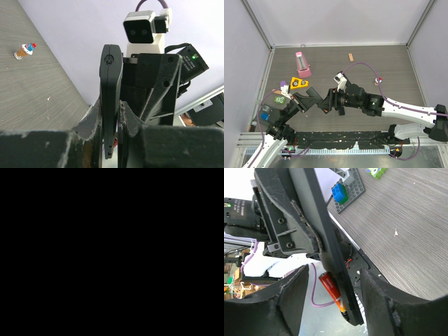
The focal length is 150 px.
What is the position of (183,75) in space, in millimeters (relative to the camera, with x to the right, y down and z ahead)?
(125, -14, 259)

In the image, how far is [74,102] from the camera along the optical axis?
2.402 ft

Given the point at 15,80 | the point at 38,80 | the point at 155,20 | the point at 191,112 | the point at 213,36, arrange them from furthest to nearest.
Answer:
1. the point at 191,112
2. the point at 213,36
3. the point at 38,80
4. the point at 15,80
5. the point at 155,20

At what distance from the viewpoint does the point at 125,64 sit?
23.8cm

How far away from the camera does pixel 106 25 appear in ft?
2.64

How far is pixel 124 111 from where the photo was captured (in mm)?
108

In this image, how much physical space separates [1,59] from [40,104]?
176 mm

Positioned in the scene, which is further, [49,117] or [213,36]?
[213,36]

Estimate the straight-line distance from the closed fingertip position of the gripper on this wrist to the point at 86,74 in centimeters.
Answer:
72.5

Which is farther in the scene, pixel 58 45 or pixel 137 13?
pixel 58 45

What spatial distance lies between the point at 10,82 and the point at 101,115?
440 mm

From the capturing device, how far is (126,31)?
229mm

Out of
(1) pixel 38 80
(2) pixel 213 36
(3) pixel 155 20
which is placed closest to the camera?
(3) pixel 155 20

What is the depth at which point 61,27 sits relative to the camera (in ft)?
2.71

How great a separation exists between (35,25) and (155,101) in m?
0.88

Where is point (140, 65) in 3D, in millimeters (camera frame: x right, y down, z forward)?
(42, -27, 217)

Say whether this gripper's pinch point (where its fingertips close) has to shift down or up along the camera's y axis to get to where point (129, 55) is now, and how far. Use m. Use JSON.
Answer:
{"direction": "up", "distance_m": 0.065}

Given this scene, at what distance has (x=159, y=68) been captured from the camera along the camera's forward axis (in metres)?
0.20

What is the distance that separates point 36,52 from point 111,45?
2.178ft

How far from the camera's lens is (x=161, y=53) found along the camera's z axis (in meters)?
0.20

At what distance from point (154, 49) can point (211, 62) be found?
2.441ft

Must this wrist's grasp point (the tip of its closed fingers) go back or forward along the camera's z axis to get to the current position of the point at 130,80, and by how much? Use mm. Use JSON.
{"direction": "forward", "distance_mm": 84}

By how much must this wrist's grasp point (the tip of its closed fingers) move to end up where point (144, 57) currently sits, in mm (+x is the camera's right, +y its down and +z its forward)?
(46, -56, 65)

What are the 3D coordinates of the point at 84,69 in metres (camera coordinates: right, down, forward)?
(-0.151, -0.083, 0.852)

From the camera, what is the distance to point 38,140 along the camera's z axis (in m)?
0.03

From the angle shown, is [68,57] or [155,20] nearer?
[155,20]

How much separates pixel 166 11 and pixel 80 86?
2.356ft
